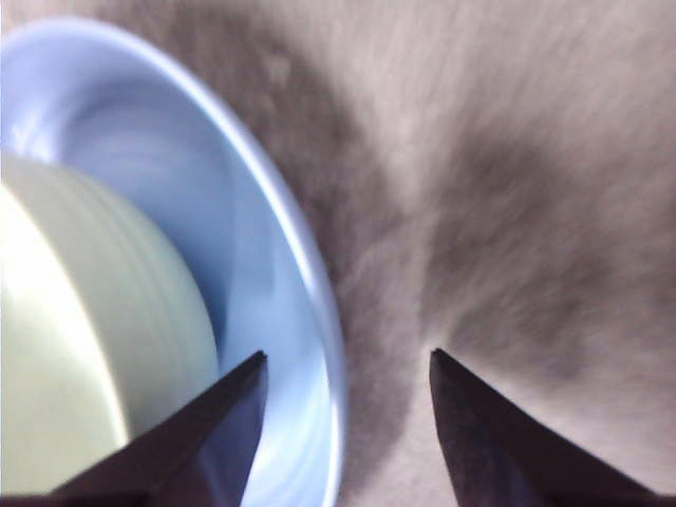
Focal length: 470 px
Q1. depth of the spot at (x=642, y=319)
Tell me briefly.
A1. Approximately 106 millimeters.

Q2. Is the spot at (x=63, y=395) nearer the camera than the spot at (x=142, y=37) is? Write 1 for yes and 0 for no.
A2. 1

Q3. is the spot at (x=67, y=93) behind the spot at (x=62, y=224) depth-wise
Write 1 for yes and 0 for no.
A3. 1

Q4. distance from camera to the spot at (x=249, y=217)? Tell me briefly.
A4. It's roughly 139 millimeters from the lens.

